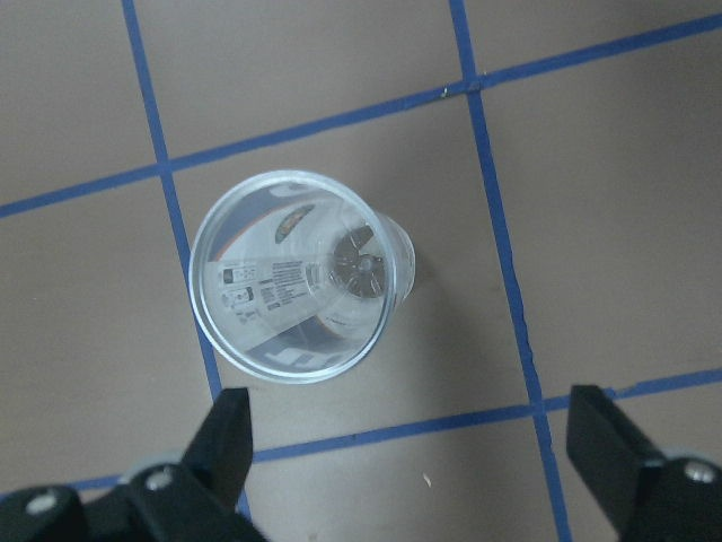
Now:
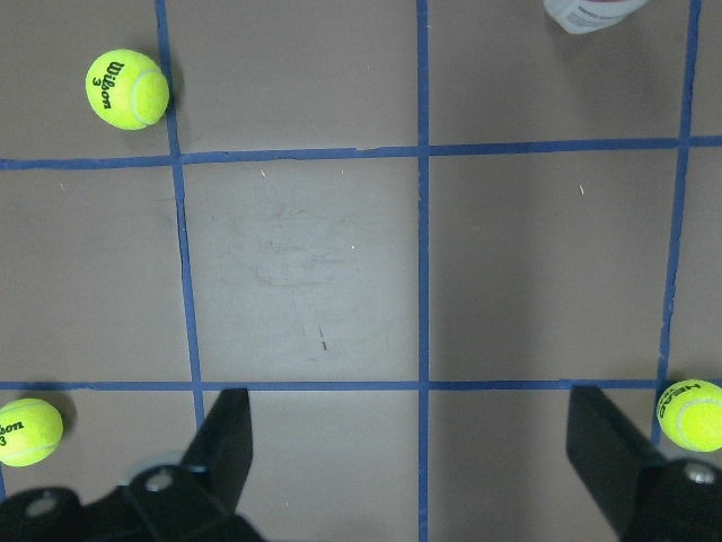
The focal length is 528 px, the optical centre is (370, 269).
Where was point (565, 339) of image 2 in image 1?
out of view
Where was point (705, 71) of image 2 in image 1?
[538, 320]
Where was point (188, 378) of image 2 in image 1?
out of view
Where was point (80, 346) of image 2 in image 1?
out of view
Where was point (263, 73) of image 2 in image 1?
[44, 404]
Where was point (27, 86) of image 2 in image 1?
out of view
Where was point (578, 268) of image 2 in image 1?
out of view
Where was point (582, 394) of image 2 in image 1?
on the gripper
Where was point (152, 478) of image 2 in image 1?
on the gripper
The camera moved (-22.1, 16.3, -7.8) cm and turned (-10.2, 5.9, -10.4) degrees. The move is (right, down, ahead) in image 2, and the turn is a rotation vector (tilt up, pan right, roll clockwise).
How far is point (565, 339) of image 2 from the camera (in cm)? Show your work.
In image 1: out of view, so can't triangulate
Depth ≈ 52.6 cm
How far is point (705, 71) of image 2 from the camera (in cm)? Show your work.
In image 1: (538, 320)
Lens distortion: small
Without the rotation = (538, 320) rotated by (10.2, -5.9, 10.4) degrees = (476, 250)
Parallax in x = 476 - 705 = -229 px
Pixels from centre = 476 - 370 = 106 px
Depth = (focal length × move right - pixels from centre × move ahead) / parallax = (528 × (-22.1) - 106 × (-7.8)) / (-229) = (-11668.8 - (-826.8)) / (-229) = -10842 / (-229) = 47.3 cm
